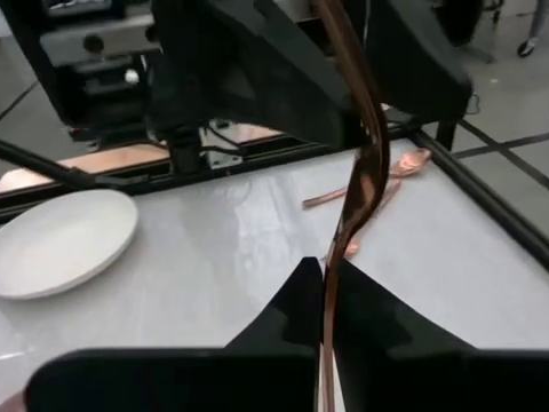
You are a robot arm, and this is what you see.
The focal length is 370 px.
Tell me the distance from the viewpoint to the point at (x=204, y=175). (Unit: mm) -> 587 mm.
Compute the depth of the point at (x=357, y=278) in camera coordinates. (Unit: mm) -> 88 mm.
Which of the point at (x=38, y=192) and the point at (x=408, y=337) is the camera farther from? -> The point at (x=38, y=192).
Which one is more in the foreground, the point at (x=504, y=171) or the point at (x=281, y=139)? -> The point at (x=281, y=139).
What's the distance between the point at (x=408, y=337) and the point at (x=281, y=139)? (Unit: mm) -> 582 mm.
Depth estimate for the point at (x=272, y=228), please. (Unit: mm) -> 483 mm.
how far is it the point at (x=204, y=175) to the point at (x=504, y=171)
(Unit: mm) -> 1945 mm.
